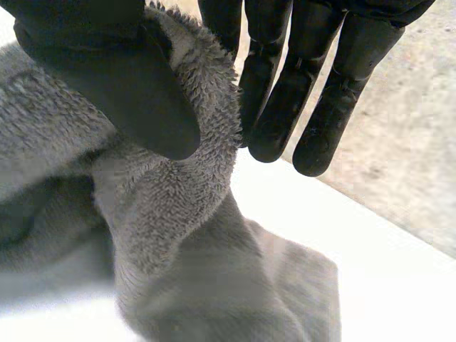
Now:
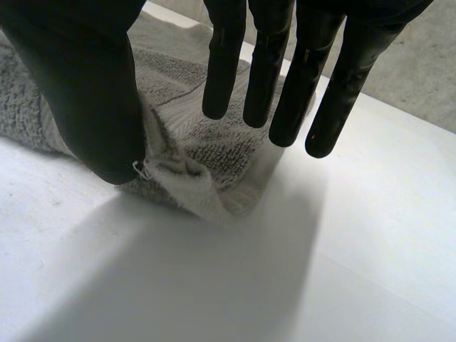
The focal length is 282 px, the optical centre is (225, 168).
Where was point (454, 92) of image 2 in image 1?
out of view
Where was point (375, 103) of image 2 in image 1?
out of view
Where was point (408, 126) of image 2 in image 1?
out of view
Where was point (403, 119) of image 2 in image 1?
out of view
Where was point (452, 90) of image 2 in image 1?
out of view
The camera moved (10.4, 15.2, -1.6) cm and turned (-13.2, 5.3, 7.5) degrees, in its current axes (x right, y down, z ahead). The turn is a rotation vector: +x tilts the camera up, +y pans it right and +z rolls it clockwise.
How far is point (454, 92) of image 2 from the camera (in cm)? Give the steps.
Same point in image 1: out of view, so can't triangulate
Depth by eye ≈ 53.1 cm
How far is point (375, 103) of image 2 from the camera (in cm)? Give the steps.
Same point in image 1: out of view, so can't triangulate
Depth by eye ≈ 52.5 cm
